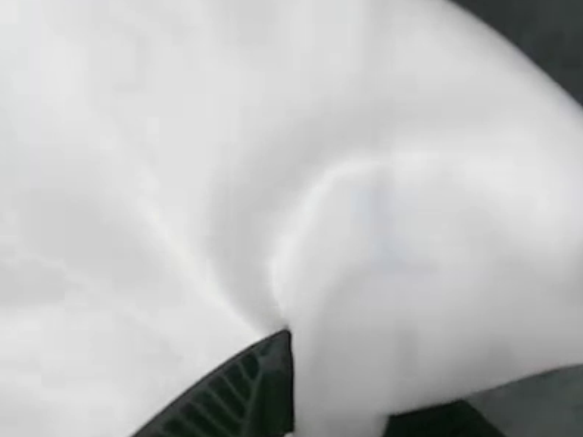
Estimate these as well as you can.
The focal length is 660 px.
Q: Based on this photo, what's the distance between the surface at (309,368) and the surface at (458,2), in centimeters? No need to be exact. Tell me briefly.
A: I'd say 7 centimetres.
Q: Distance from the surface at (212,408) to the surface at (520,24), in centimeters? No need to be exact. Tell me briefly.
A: Just about 9 centimetres.
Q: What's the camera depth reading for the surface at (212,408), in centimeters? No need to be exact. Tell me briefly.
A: 10 centimetres or so.
